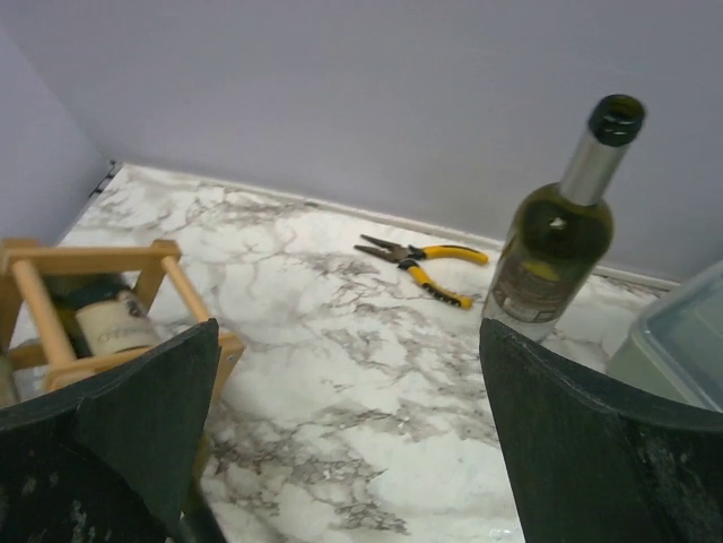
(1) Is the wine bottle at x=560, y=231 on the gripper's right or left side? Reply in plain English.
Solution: Right, no doubt.
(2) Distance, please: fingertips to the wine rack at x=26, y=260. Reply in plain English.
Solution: The fingertips are 0.268 m from the wine rack.
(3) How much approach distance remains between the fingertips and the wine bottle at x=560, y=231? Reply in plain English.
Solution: 0.146 m forward.
